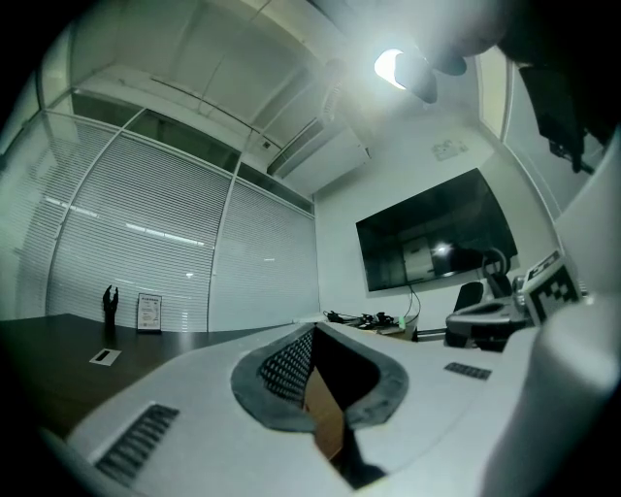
**Question:** Ranking pixel column 223, row 243 and pixel column 334, row 199 by distance from the camera, which comes out farther?
**Answer:** pixel column 334, row 199

**Question:** distance camera pixel column 331, row 279
Answer in m. Digits only.
**Answer:** 1.82

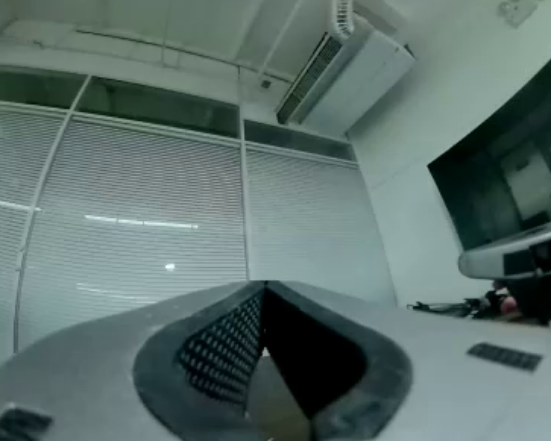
**Question:** Ranking pixel column 305, row 155 and pixel column 185, row 212 by distance from the camera, which comes out farther?
**Answer:** pixel column 305, row 155

**Question:** distance camera pixel column 201, row 234
Answer in m. Digits only.
**Answer:** 1.38

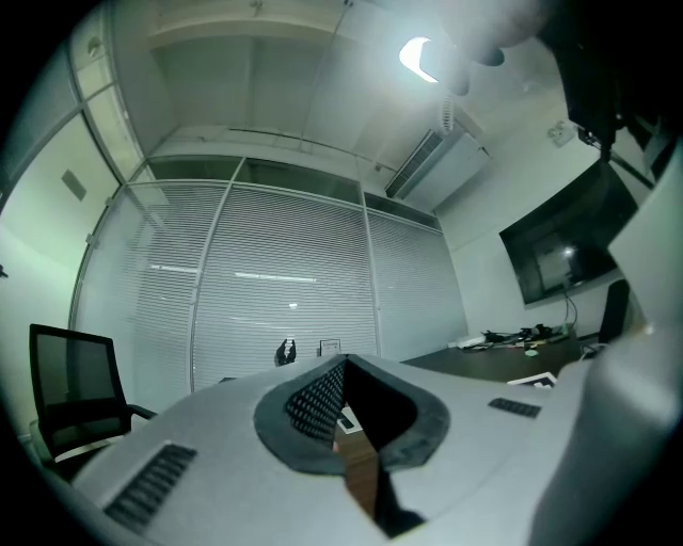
**Question:** Ranking pixel column 254, row 210 and pixel column 304, row 206 by distance from the camera, which comes out farther?
**Answer:** pixel column 304, row 206

**Question:** distance camera pixel column 442, row 140
Answer in m. Digits only.
**Answer:** 1.15

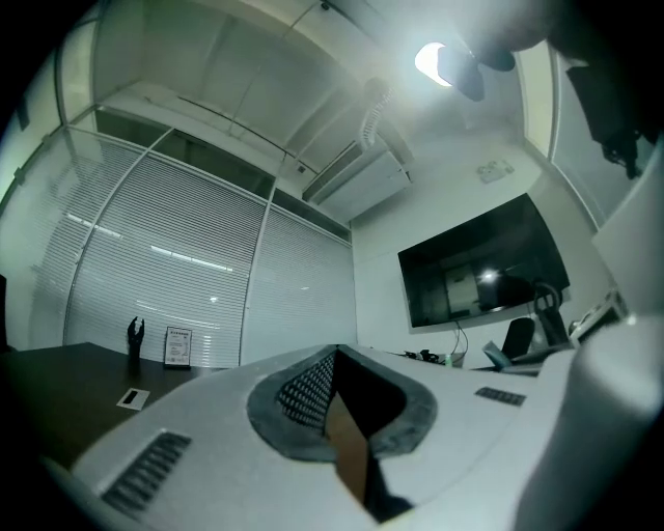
**Question:** Ranking pixel column 308, row 185 and pixel column 299, row 274 by distance from the camera, which comes out farther?
**Answer:** pixel column 308, row 185

**Question:** distance camera pixel column 448, row 342
Answer in m. Digits only.
**Answer:** 1.08

